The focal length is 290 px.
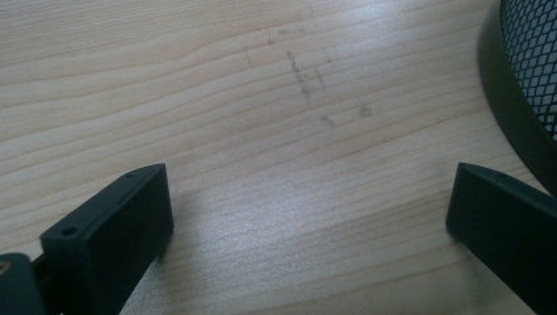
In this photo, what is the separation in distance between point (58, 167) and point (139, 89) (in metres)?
0.05

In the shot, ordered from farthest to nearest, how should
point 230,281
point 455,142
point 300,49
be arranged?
point 300,49 > point 455,142 > point 230,281

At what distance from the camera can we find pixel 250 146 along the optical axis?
4.71 inches

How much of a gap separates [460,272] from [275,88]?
0.336 feet

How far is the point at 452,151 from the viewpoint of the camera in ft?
0.39

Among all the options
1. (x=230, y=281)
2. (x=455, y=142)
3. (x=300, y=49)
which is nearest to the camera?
(x=230, y=281)

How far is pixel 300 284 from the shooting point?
98 millimetres

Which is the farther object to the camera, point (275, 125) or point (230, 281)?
point (275, 125)

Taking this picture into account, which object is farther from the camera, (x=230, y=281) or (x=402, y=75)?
(x=402, y=75)

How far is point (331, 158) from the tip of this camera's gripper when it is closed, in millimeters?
15

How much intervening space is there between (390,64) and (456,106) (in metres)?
0.04

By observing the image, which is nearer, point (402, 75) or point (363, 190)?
point (363, 190)

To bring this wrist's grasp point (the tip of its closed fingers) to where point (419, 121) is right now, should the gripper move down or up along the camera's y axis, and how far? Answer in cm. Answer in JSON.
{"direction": "up", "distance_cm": 2.3}

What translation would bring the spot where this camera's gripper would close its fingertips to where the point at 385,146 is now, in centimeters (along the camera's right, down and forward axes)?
(3.5, -1.2, 0.5)

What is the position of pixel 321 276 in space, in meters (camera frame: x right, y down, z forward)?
(0.015, 0.041, 0.099)

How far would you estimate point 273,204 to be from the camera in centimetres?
11.0

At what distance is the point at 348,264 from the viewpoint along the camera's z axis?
101 millimetres

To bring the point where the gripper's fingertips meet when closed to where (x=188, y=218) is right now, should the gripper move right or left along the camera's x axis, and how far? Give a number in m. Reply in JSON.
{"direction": "left", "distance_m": 0.044}

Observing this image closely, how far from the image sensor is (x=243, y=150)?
0.390 ft

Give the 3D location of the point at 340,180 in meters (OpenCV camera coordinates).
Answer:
(0.025, 0.009, 0.113)

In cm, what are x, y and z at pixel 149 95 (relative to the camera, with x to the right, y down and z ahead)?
(-5.9, -2.9, 13.0)

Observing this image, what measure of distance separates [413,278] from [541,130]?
0.228 feet

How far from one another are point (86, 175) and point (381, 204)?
0.12 m

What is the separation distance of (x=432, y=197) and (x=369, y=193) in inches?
0.95

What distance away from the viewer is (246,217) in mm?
108

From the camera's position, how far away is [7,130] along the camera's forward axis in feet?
0.41

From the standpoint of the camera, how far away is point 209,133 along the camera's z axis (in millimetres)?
122
